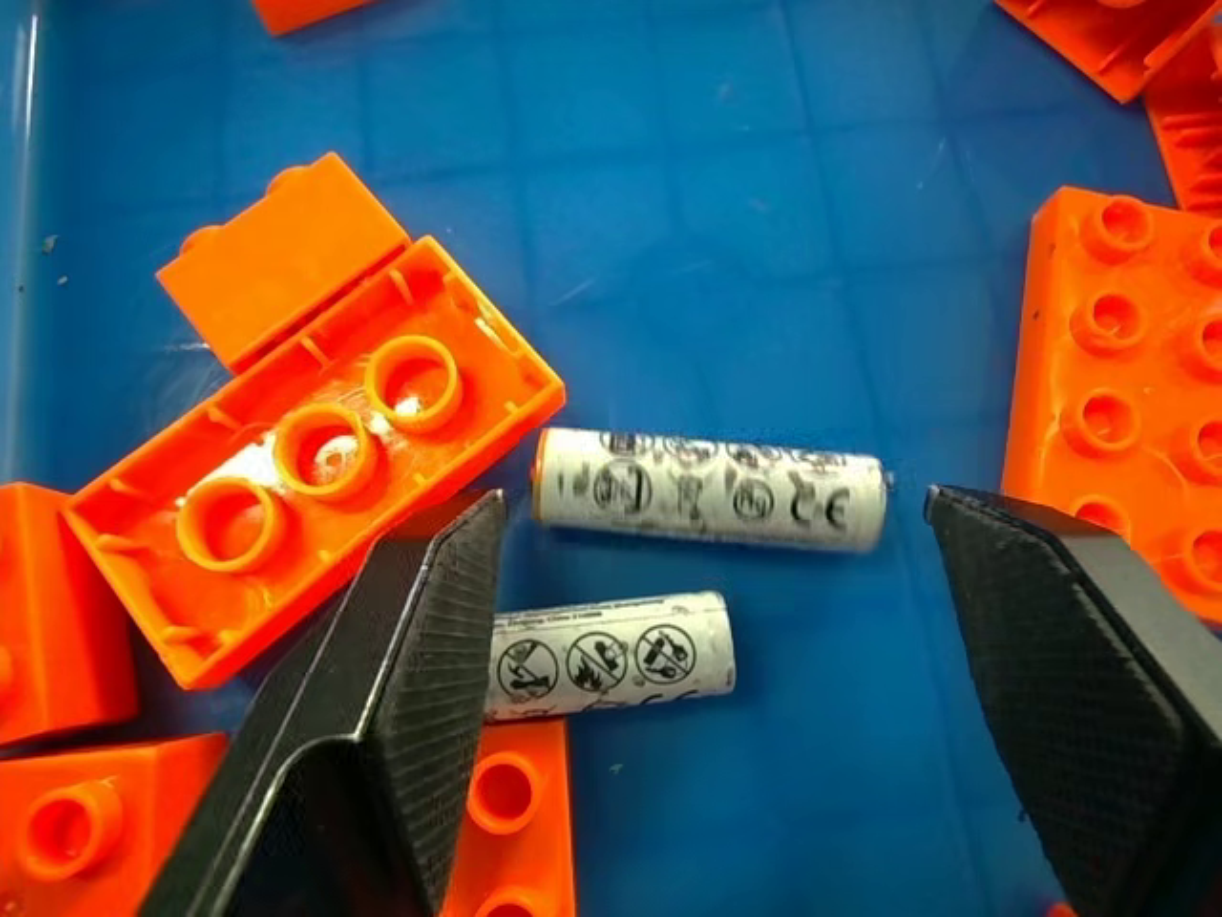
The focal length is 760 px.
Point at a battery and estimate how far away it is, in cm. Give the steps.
Pixel: (631, 482)
Edges: (533, 472), (884, 508)
Apparent span = √((884 - 533)² + (508 - 472)²) = 353 px
Physical span ≈ 5.1 cm
Depth = focal length · physical span / apparent span = 760 · 5.1 / 353 = 11.0 cm
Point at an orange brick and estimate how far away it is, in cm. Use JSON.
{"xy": [1114, 444], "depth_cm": 10.7}
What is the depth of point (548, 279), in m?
0.129
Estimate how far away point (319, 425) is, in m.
0.103
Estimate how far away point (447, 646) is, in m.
0.076
